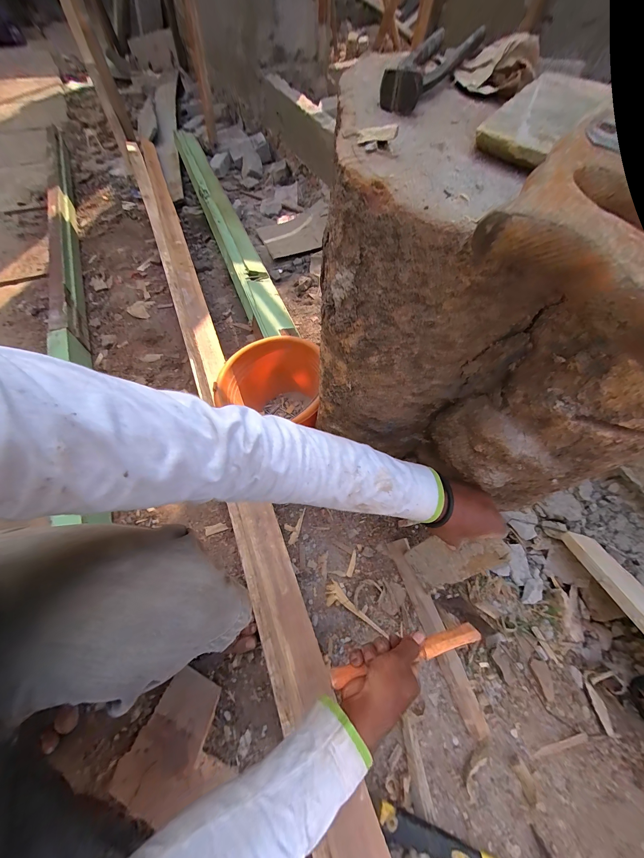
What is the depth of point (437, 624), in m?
0.51
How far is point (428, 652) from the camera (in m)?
0.40
